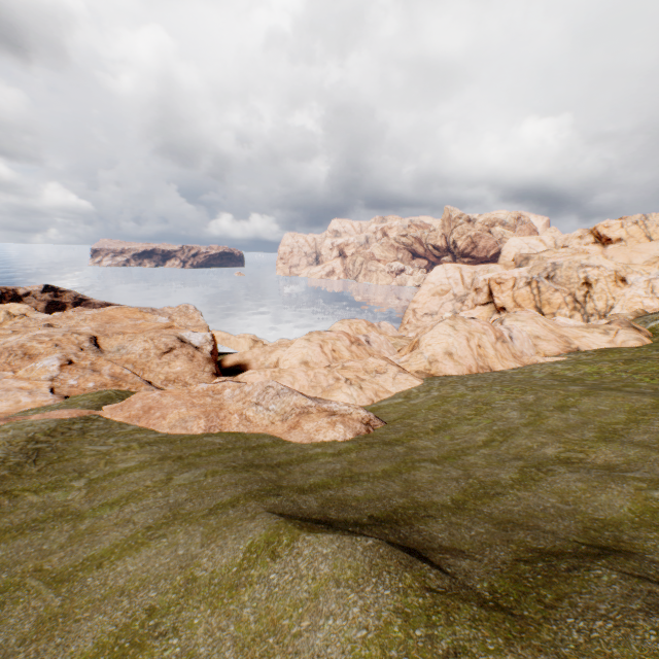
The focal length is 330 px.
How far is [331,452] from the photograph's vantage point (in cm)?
1495

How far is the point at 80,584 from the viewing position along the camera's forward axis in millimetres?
6996

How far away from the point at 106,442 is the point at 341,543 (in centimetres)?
1664

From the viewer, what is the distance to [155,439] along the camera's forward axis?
17.5 m

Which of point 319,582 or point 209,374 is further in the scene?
point 209,374

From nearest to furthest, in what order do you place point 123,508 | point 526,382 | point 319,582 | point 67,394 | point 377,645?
point 377,645 → point 319,582 → point 123,508 → point 526,382 → point 67,394

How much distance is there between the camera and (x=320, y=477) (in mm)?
11578

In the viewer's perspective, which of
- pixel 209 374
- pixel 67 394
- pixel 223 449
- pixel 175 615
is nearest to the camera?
pixel 175 615

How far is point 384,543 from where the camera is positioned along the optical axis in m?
5.63

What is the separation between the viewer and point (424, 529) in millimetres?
7578

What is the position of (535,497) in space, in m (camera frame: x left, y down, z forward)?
(-6.01, 4.90, 9.59)

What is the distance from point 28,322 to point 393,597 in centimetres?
6873

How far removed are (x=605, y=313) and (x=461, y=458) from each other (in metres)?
66.3

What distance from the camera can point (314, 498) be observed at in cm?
938

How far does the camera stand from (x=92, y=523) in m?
9.52

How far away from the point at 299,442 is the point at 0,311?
246 ft

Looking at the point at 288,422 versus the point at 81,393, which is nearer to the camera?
the point at 288,422

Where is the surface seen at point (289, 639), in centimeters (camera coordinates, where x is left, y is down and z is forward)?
(55, 433, 460)

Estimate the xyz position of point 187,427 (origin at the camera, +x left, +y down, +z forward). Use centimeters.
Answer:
(807, 561, 1878)

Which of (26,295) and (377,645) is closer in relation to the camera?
(377,645)

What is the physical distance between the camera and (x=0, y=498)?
1120 centimetres

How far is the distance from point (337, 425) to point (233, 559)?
1185 cm

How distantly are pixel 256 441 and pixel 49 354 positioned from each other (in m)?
28.1
